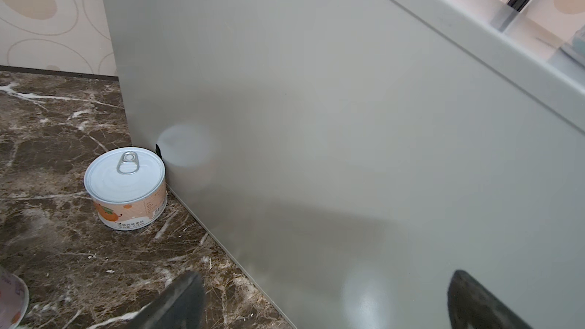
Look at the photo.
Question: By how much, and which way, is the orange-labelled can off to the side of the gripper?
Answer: left 0.226m

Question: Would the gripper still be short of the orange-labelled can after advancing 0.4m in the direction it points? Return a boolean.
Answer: false

